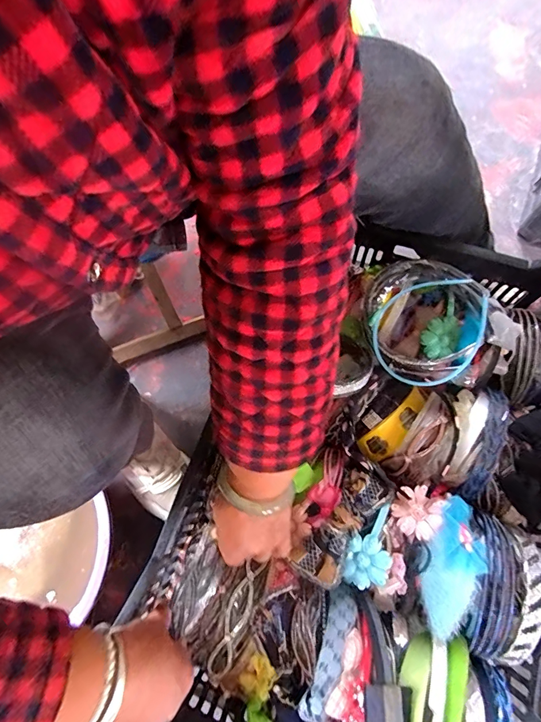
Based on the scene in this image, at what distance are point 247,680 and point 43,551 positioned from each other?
1.096ft

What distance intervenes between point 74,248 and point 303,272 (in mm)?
122

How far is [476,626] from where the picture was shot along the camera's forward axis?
0.394m

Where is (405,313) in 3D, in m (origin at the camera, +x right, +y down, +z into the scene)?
(0.190, -0.068, 0.548)

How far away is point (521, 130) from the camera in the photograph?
868 mm

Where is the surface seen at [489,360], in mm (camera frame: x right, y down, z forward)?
(271, 0, 482)

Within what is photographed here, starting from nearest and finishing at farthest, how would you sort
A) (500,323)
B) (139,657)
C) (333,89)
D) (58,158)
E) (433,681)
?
(58,158) → (333,89) → (139,657) → (433,681) → (500,323)

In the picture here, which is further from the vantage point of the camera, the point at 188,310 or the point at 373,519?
the point at 188,310

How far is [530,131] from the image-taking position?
0.866 metres

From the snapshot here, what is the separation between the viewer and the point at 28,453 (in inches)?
8.23

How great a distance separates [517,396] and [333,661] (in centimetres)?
36.5

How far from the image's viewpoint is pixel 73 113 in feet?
0.443

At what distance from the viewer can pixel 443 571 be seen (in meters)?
0.389

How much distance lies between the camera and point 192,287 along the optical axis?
764 mm

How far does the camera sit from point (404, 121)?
0.322 metres

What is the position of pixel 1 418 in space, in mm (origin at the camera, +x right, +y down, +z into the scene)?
(-139, 30, 201)

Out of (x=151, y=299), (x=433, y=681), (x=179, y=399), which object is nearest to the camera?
(x=433, y=681)

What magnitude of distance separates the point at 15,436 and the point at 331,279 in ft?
0.646

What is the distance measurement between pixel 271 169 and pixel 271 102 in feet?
0.096

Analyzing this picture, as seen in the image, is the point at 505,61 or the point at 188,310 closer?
the point at 188,310

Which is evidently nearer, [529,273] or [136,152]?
[136,152]

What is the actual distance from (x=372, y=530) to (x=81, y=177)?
41.4cm

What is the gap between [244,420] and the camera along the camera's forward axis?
0.999 feet
